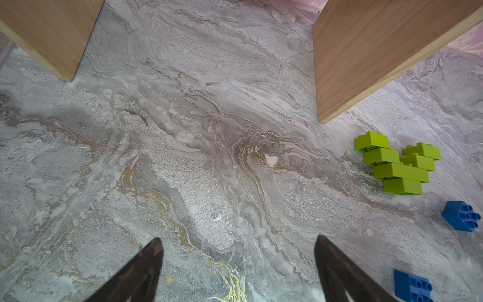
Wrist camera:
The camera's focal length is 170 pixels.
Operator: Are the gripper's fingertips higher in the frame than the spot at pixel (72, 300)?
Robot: Yes.
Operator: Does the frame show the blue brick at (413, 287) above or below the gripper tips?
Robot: Below.
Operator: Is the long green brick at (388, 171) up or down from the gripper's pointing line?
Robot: Down.
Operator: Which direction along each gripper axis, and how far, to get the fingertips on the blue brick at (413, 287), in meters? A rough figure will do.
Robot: Right by 0.23m, down by 0.17m, forward by 0.06m.
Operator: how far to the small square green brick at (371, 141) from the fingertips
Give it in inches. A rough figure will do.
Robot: 11in.
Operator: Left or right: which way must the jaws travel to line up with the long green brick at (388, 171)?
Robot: Right.
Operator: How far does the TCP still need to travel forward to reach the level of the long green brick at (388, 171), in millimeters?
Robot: 152mm.
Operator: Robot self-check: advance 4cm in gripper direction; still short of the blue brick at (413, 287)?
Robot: Yes.
